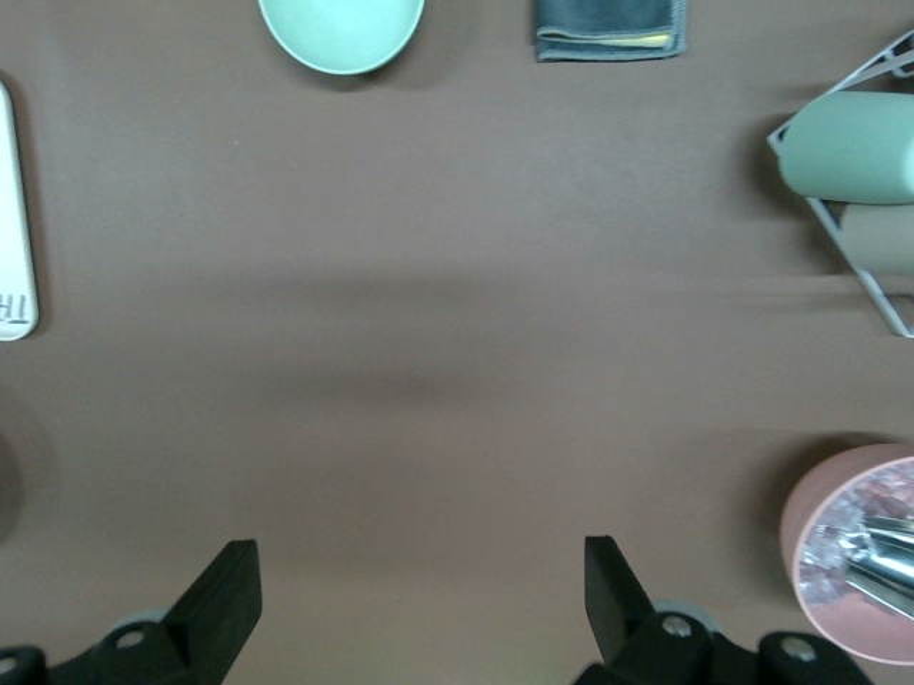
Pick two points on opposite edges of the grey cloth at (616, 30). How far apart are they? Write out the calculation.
True size ≈ 12.4 cm
Edges: (537, 30), (684, 30)
Size in pixels = 684 − 537 = 147 px
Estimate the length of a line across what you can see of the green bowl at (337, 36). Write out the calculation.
True size ≈ 11.1 cm
Edges: (274, 37), (409, 37)
Size in pixels = 409 − 274 = 135 px
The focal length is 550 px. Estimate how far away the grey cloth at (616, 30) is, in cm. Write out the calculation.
Depth = focal length × true size ÷ size in pixels = 550 × 12.4 ÷ 147 = 46.4 cm
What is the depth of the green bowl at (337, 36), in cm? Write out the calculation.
Depth = focal length × true size ÷ size in pixels = 550 × 11.1 ÷ 135 = 45.2 cm
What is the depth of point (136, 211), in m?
0.54
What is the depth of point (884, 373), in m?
0.52
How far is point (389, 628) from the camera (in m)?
0.62
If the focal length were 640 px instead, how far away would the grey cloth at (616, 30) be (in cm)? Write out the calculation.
Depth = focal length × true size ÷ size in pixels = 640 × 12.4 ÷ 147 = 54.0 cm
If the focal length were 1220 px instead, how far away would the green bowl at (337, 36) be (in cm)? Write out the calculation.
Depth = focal length × true size ÷ size in pixels = 1220 × 11.1 ÷ 135 = 100.3 cm
